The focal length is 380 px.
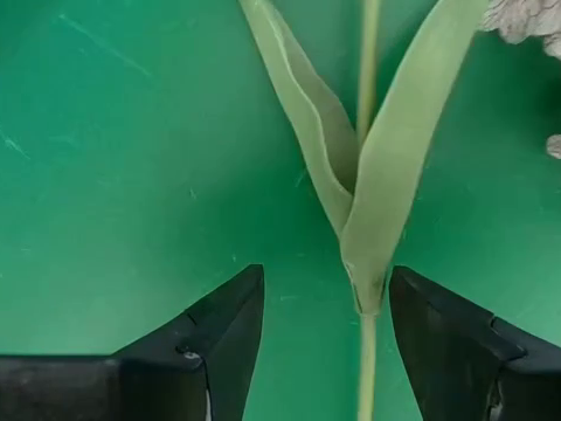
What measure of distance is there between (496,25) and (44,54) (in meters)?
0.14

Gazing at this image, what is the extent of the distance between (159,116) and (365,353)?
11.0cm

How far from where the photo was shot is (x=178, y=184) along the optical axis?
13.1 centimetres

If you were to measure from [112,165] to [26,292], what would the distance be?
2.30 inches

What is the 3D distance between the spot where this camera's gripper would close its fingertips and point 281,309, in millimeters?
34

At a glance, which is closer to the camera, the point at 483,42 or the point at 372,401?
the point at 483,42

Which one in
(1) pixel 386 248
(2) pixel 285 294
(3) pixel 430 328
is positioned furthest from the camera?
(2) pixel 285 294

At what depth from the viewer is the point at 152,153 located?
5.10 inches

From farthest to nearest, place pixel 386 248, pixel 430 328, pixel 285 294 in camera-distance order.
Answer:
1. pixel 285 294
2. pixel 386 248
3. pixel 430 328

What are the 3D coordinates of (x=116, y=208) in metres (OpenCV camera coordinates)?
(-0.057, -0.001, 0.133)

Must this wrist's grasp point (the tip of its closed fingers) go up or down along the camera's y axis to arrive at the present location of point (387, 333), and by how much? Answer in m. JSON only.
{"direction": "down", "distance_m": 0.024}

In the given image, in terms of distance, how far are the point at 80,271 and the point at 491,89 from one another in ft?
0.50

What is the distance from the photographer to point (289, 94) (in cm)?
11.3

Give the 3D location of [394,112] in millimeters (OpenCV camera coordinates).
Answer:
(32, -27, 105)

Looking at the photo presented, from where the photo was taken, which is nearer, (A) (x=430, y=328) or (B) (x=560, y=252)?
(A) (x=430, y=328)

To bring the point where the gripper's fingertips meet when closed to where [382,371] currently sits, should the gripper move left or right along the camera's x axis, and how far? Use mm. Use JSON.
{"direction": "right", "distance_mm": 23}

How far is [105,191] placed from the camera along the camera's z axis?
133mm

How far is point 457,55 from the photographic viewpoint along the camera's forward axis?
104 millimetres

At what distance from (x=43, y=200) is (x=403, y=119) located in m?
0.12

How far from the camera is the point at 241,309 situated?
0.07 metres

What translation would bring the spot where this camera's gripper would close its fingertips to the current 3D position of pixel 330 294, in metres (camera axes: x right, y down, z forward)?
(0.003, 0.010, 0.025)

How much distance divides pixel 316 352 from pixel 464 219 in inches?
2.80

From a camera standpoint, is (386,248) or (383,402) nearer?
(386,248)

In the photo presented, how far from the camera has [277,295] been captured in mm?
135

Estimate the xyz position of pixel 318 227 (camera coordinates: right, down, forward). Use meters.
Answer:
(0.013, 0.006, 0.130)

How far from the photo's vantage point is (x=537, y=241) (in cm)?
12.7

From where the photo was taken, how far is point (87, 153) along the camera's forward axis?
0.429 feet
